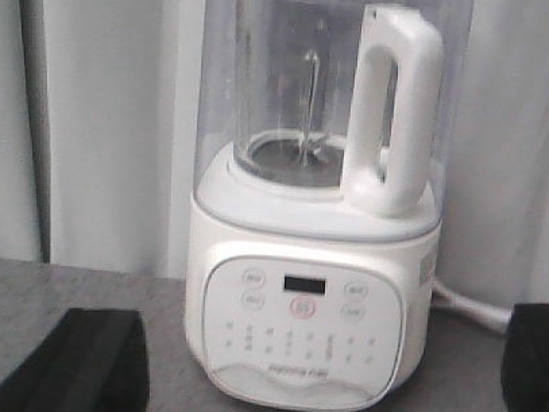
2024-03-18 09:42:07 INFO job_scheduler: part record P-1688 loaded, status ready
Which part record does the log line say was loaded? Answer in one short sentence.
The log line says part record P-1688 was loaded.
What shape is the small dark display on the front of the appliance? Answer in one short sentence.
The display is a rectangle.
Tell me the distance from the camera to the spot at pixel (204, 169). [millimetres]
551 millimeters
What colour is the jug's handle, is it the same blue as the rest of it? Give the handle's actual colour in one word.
White
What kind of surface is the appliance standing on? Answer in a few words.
A grey, speckled surface
